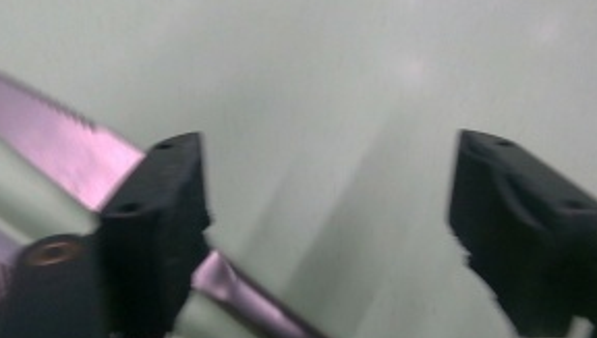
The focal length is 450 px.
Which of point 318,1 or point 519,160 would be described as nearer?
point 519,160

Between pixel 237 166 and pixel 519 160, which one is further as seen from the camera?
pixel 237 166

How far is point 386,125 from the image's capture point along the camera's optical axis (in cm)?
13.8

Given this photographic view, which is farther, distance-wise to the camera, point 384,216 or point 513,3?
point 513,3

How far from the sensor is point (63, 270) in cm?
6.3

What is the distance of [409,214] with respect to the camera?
13.0 centimetres

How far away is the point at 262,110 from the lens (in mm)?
136

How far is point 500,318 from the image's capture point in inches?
4.87

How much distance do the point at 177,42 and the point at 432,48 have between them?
81mm

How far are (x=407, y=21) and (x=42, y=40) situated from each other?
0.377ft

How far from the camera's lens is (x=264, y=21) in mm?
144

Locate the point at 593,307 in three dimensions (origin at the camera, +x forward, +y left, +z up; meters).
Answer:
(0.068, -0.045, -0.021)

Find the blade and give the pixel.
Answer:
(36,125)

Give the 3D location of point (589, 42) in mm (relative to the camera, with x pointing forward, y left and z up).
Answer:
(152, -98, 43)

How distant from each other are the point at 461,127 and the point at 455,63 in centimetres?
2.2

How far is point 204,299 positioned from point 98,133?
0.057 meters

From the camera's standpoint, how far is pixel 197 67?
0.138 m

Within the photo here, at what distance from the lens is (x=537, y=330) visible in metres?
0.075
